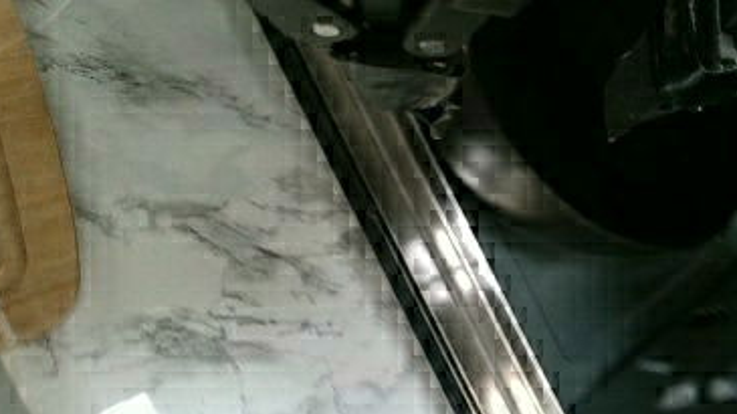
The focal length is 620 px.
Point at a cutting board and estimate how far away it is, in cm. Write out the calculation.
Pixel: (27, 231)
Edges: (28, 47), (28, 340)
Span in pixels = 340 - 47 = 293 px
Real span: about 9.9 cm
Distance = focal length * real span / span in pixels = 620 * 9.9 / 293 = 20.9 cm
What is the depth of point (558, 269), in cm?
29.3
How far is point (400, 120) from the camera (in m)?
0.248
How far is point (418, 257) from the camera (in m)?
0.248
